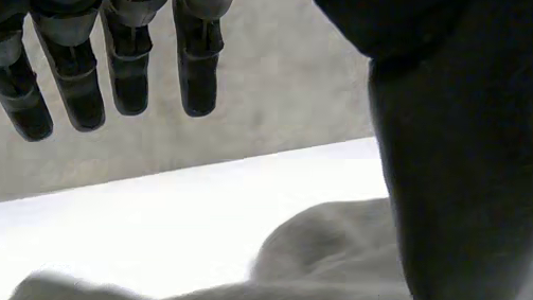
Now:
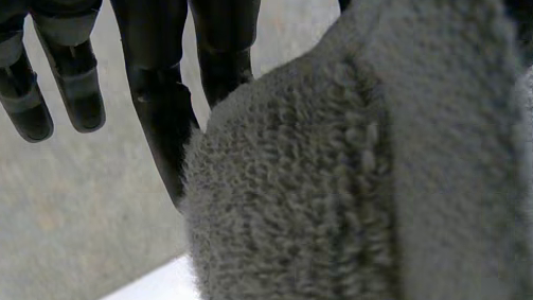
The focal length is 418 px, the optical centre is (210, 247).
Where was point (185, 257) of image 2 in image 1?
[74, 190]
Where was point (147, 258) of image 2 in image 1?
[33, 179]
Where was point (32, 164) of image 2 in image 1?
out of view
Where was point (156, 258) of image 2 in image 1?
[42, 182]
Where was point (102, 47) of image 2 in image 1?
out of view
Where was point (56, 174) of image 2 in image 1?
out of view
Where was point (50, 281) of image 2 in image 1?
out of view
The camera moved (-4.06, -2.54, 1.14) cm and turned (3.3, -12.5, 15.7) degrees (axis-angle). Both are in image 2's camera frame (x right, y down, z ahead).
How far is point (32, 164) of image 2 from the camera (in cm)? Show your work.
Same point in image 1: out of view, so can't triangulate
Depth by eye ≈ 59.1 cm
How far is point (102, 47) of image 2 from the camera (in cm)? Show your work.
Same point in image 1: out of view, so can't triangulate
Depth by eye ≈ 59.5 cm
